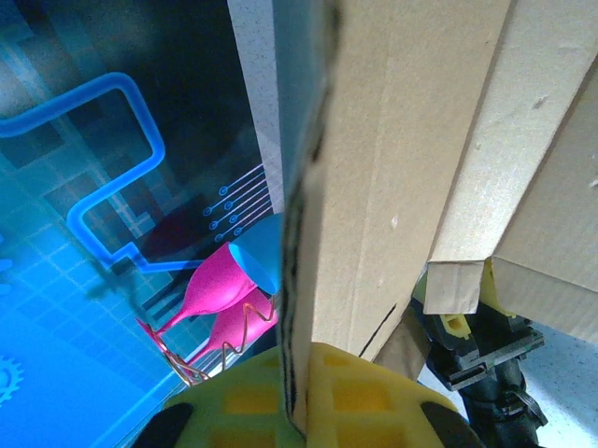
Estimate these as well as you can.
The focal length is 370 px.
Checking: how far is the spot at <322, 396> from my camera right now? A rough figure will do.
roughly 7 centimetres
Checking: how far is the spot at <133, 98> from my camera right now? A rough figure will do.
roughly 41 centimetres
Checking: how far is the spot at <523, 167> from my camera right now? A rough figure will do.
roughly 23 centimetres
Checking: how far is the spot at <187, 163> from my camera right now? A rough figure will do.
roughly 52 centimetres
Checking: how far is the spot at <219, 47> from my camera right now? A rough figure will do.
roughly 45 centimetres
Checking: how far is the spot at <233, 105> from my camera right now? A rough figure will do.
roughly 52 centimetres
